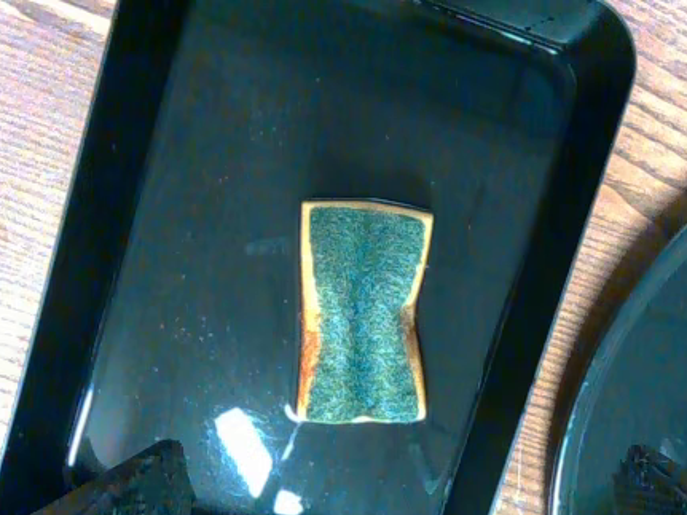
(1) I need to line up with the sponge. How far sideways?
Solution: Left by 1.5 cm
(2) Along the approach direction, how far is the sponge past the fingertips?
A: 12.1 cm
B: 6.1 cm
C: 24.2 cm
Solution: A
